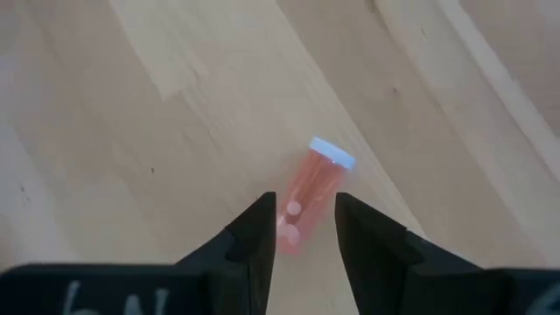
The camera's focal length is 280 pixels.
What's the approach-axis offset to the orange medicine bottle at (313, 184) from the fingertips? Measure in inches.
Answer: The orange medicine bottle at (313, 184): 2.2 inches.
For the orange medicine bottle at (313, 184), what's the left/right correction for the gripper? Measure in inches.
Answer: Probably 0.4 inches right.
